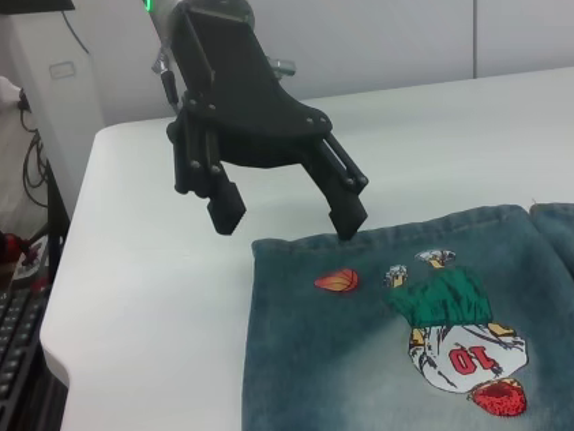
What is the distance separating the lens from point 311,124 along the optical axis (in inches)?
17.50

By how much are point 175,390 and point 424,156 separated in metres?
0.33

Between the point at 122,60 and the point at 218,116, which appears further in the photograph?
the point at 122,60

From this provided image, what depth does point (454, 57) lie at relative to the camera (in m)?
0.84

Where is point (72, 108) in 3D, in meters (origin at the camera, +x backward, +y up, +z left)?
(-1.563, 0.201, 0.402)

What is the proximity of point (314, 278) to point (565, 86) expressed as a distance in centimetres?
40.8

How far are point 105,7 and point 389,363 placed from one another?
1.676 feet

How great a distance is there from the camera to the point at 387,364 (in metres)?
0.43

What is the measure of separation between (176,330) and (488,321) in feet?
0.58

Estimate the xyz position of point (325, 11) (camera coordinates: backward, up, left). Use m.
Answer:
(-0.805, 0.199, -0.037)

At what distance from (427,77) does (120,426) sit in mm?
547

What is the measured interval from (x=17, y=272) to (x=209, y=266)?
4.104ft

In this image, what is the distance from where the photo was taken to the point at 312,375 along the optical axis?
426 mm

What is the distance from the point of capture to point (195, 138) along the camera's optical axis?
0.42 metres

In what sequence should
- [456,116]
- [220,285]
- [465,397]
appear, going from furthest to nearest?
[456,116]
[220,285]
[465,397]

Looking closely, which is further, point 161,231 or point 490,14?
point 490,14

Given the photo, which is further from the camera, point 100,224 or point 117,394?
point 100,224

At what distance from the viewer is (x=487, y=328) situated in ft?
1.48

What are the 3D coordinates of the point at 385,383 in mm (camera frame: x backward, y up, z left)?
(-414, -84, -49)

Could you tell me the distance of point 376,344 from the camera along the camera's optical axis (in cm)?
44.4

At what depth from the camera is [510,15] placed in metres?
0.82

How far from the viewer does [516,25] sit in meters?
0.83

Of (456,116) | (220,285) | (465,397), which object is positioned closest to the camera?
(465,397)
